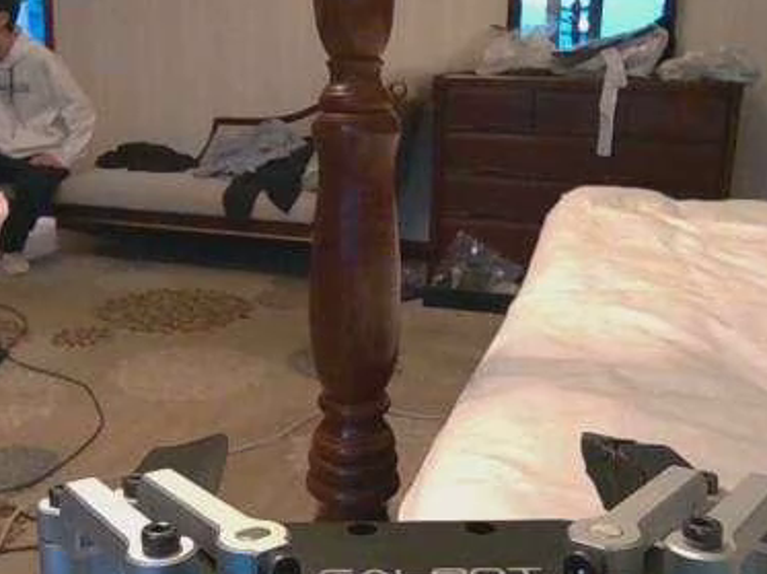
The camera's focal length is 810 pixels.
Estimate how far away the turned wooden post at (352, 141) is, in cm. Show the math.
Actual span: about 8.5 cm
Edge pixels: (315, 141), (397, 142)
Span in the image = sqrt((397 - 315)^2 + (142 - 141)^2) = 82 px
Depth = focal length * actual span / span in the image = 810 * 8.5 / 82 = 84.0 cm
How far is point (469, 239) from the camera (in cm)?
339.9
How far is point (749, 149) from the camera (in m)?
3.499
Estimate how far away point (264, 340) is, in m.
2.760
